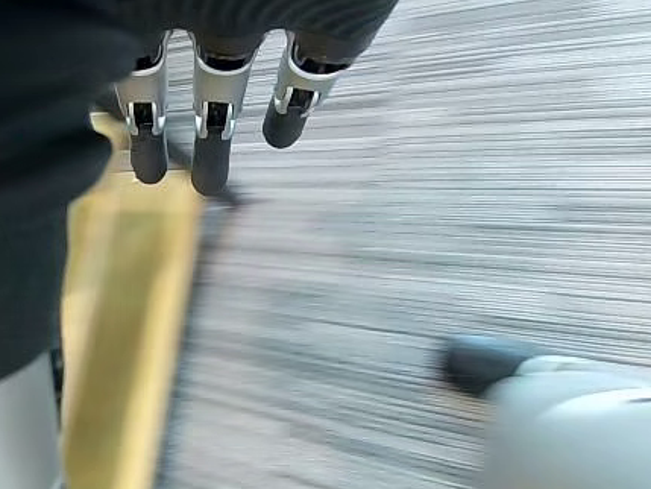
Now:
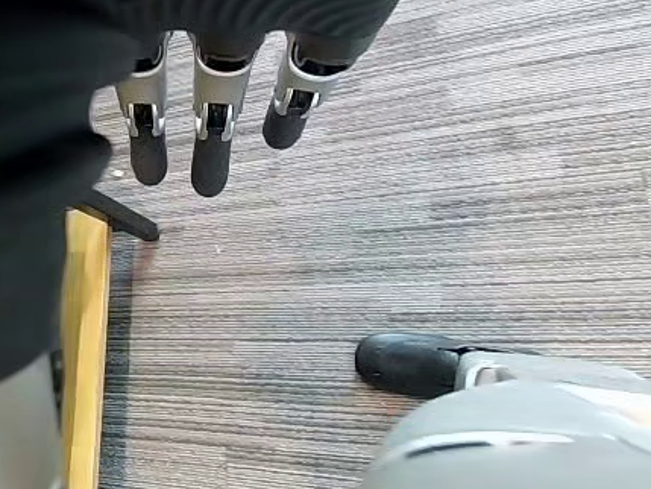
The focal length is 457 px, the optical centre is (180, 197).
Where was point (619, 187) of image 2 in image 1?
out of view
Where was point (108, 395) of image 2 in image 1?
[172, 355]
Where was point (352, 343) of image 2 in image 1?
[436, 340]
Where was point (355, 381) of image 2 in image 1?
[432, 380]
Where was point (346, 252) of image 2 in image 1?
[439, 247]
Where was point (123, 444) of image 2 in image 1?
[183, 403]
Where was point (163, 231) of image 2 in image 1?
[241, 203]
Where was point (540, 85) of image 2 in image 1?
out of view
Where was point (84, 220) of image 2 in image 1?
[168, 184]
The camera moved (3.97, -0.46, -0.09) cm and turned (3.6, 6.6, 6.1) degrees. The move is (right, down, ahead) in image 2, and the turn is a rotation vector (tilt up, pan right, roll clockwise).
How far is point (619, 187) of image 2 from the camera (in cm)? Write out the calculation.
In image 1: out of view, so can't triangulate
Estimated depth ≈ 46.7 cm
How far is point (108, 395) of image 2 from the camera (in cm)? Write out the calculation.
In image 1: (172, 355)
Lens distortion: small
Without the rotation = (172, 355) rotated by (-3.6, -6.6, -6.1) degrees = (137, 392)
Disparity in x = 137 − 108 = 29 px
Pixels from centre = 137 − 180 = -43 px
Depth = (focal length × move right − pixels from centre × move ahead) / disparity = (457 × 3.97 − (-43) × (-0.09)) / 29 = (1814.29 − 3.87) / 29 = 1810.42 / 29 = 62.4 cm
